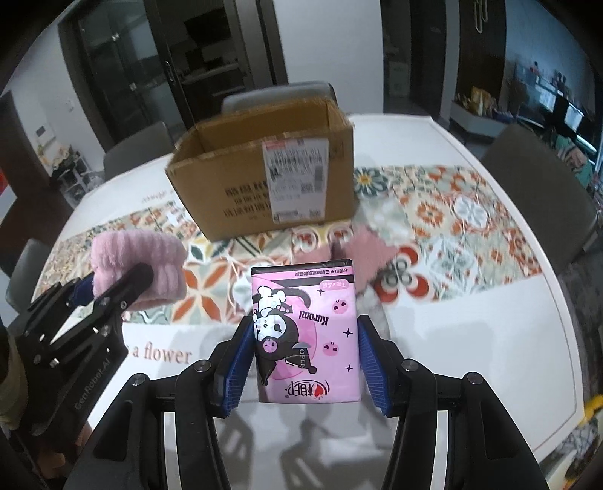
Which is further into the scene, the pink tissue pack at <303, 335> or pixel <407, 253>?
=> From the camera's viewpoint, the farther of the pink tissue pack at <303, 335> and pixel <407, 253> is pixel <407, 253>.
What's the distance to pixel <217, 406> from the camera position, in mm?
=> The distance between the lens and pixel <217, 406> is 62 millimetres.
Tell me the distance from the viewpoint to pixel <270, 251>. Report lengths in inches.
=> Relative to the camera, pixel <270, 251> sits at a depth of 13.0 inches.
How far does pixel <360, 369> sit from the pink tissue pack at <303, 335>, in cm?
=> The pink tissue pack at <303, 335> and pixel <360, 369> are 3.2 centimetres apart.
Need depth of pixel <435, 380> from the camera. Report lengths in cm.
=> From the viewpoint of this photo, pixel <435, 380> is 6.4 centimetres away.
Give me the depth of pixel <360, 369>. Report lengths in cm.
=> Looking through the camera, pixel <360, 369> is about 10.1 centimetres away.
